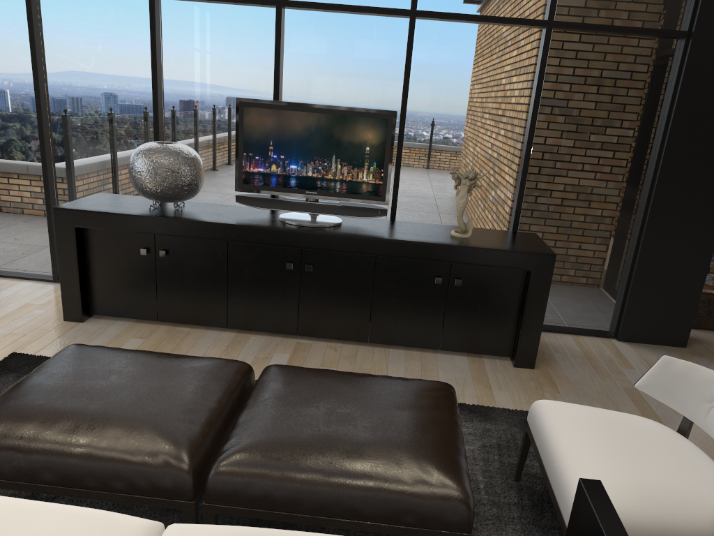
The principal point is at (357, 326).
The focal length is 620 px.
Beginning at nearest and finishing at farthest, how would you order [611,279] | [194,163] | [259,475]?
[259,475]
[194,163]
[611,279]

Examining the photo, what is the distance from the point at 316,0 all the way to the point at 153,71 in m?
1.19

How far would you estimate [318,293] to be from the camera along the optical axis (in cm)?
389

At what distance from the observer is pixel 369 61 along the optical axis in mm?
4050

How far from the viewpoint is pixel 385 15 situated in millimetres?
3947

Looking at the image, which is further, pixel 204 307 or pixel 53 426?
pixel 204 307

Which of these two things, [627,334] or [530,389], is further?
[627,334]

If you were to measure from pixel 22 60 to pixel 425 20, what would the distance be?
2747 millimetres

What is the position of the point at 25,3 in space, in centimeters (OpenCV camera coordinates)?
(-220, -215, 409)

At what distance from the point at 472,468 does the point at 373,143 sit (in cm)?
207

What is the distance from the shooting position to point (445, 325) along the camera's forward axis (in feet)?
12.8

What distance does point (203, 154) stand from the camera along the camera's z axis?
171 inches

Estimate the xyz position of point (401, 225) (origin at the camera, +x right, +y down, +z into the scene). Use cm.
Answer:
(30, -67, 405)

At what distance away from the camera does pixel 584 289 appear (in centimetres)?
446

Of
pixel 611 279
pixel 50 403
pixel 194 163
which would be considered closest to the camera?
pixel 50 403

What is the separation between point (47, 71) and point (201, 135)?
1117mm

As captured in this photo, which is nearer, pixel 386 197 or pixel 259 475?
pixel 259 475

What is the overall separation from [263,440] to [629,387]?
2625 millimetres

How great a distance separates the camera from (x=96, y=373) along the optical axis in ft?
7.48

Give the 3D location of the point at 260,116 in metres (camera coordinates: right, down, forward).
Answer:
(-0.59, -1.28, 3.75)

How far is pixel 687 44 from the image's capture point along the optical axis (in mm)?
3819

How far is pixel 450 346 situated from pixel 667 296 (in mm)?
1669

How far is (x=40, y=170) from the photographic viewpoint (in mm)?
4468
